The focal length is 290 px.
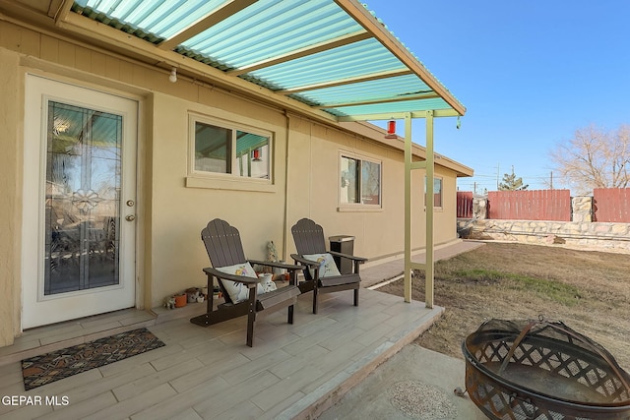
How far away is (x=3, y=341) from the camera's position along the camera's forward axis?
2.28 m

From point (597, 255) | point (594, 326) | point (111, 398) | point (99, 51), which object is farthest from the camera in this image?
point (597, 255)

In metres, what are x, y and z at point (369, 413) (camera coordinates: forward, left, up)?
(1.90, -0.36, -1.33)

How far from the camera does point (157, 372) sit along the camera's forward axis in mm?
2139

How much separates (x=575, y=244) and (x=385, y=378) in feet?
44.9

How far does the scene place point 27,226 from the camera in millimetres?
2535

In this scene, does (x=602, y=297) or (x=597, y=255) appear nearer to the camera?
(x=602, y=297)

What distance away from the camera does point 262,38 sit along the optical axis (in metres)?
2.57

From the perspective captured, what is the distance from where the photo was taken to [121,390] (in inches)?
75.7

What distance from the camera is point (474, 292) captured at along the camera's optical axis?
468 centimetres

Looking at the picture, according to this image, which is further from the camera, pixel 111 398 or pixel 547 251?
pixel 547 251

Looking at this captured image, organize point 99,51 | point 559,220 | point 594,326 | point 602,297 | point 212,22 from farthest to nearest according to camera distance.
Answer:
point 559,220, point 602,297, point 594,326, point 99,51, point 212,22

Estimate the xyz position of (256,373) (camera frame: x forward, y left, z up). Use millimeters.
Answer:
(2170, 436, -1218)

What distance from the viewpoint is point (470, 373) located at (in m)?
1.77

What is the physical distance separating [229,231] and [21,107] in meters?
2.06

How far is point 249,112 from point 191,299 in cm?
253

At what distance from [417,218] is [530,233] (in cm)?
772

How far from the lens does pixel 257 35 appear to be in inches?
99.7

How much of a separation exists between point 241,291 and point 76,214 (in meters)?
1.77

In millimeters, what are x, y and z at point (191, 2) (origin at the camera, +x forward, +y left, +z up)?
(2109, 895, 1504)

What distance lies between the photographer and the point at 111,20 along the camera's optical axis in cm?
238

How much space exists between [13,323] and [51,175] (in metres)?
1.28

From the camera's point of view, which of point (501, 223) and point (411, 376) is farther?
point (501, 223)
